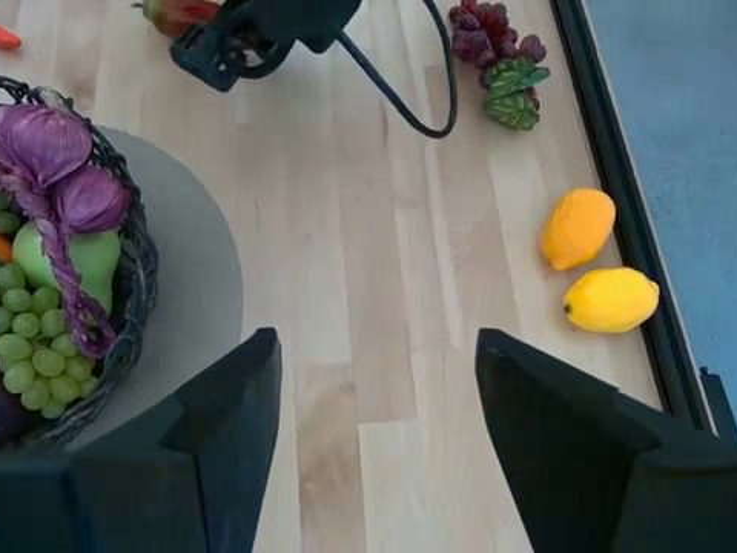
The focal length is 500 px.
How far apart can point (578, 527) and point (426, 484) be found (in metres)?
0.330

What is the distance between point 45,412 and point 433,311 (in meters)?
0.307

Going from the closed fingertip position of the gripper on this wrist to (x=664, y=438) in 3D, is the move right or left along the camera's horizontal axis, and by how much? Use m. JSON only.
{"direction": "right", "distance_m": 0.036}

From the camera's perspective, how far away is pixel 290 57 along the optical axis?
50.1 cm

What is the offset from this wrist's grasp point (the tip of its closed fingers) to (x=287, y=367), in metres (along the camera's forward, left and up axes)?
(0.288, 0.067, -0.056)

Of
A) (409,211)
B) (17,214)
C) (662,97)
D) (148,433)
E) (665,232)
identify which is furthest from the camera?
(662,97)

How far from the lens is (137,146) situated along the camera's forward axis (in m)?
0.452

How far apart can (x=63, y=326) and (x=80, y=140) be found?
134 millimetres

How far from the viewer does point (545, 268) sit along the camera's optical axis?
1.454 ft

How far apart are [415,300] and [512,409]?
338mm

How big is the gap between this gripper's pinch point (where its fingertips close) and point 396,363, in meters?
0.302

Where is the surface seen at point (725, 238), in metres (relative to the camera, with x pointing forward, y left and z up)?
(1.375, -0.938, 0.100)

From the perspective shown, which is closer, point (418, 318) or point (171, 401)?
point (171, 401)

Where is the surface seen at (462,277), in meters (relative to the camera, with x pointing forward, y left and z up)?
(0.435, -0.080, 0.000)

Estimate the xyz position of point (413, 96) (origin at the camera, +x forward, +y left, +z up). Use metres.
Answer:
(0.495, -0.044, 0.180)

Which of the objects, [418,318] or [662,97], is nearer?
[418,318]

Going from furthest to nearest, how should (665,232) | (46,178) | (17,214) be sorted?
(665,232), (17,214), (46,178)

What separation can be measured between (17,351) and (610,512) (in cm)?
36.3

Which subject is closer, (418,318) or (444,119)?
(418,318)

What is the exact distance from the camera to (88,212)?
308mm

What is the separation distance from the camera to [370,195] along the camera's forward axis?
1.492 feet

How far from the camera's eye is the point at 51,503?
0.033 m

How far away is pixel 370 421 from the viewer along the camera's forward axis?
1.278ft

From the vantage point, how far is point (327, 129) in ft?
1.560

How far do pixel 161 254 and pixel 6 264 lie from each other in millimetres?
119

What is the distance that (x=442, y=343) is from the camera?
0.415 metres

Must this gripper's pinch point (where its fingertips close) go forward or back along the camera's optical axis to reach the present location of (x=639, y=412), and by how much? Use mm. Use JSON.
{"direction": "back", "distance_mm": 38}
